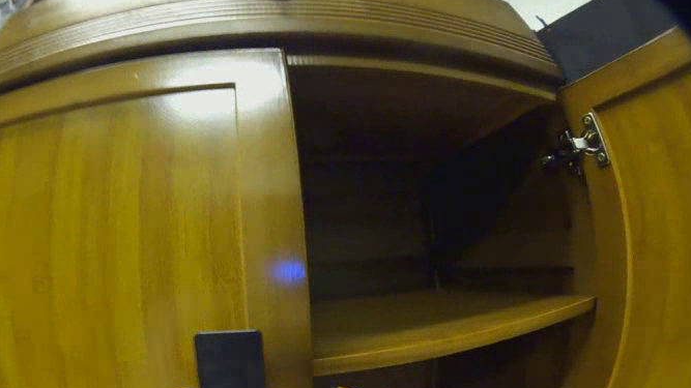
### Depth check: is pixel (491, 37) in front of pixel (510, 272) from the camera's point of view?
Yes.

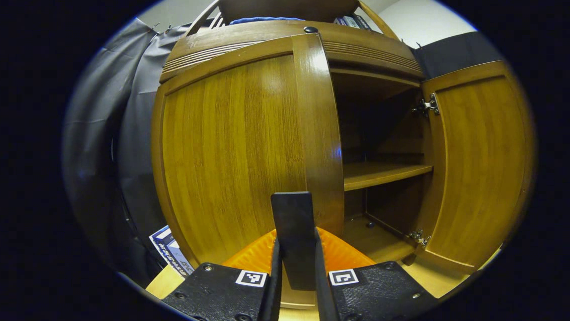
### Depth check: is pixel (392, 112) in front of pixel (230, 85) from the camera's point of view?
No.

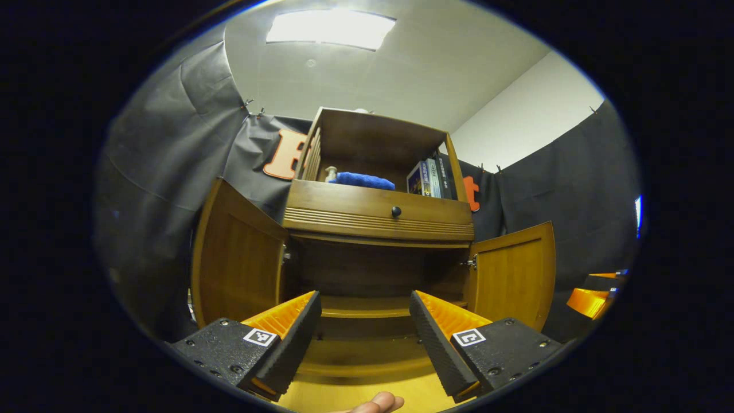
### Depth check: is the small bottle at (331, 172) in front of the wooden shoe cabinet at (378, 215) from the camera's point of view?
No.

